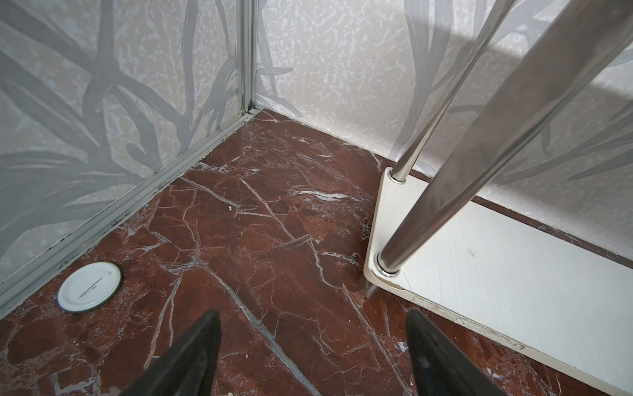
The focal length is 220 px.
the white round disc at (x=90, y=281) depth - 22.5 cm
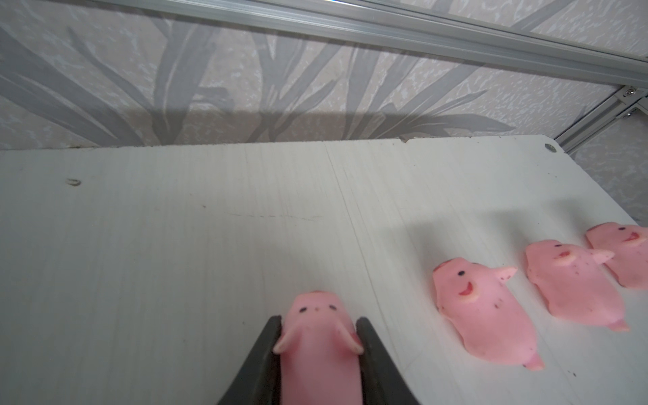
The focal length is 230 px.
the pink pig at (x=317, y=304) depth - 8.8 cm
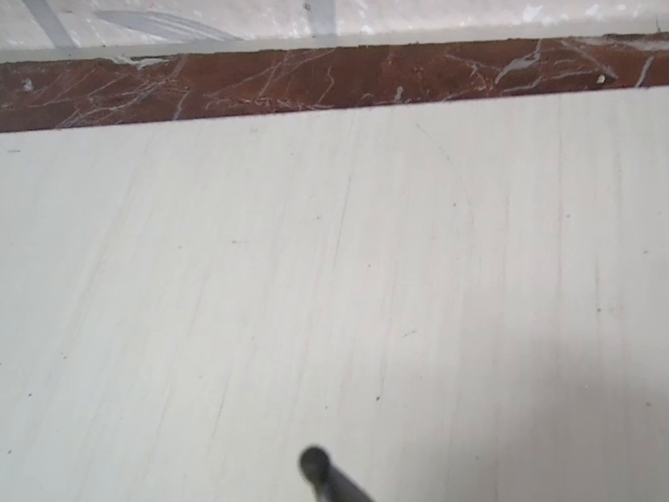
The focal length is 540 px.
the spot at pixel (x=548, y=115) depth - 17.4 cm
